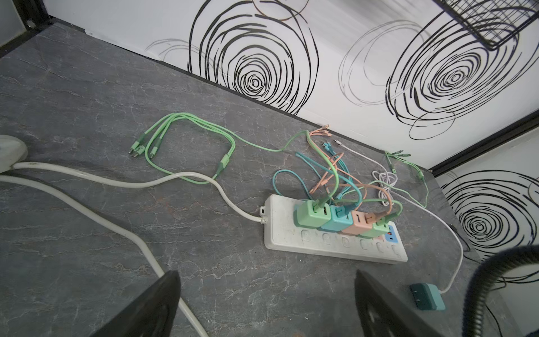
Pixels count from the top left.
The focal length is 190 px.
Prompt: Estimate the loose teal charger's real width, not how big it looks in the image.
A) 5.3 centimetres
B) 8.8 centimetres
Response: A

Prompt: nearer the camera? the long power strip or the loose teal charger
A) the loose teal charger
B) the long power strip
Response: B

